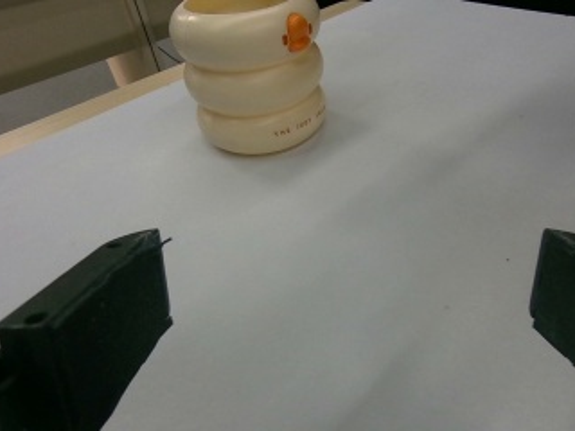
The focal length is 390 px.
<question>What's the z-distance of point (142,31) from the camera?</question>
<answer>1.507 m.</answer>
<question>Can the camera see the cup right now? Yes or no?</question>
<answer>Yes.</answer>
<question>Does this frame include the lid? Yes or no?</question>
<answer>No.</answer>
<question>How far is point (403,369) from me, looking through this camera?</question>
<answer>0.169 m.</answer>
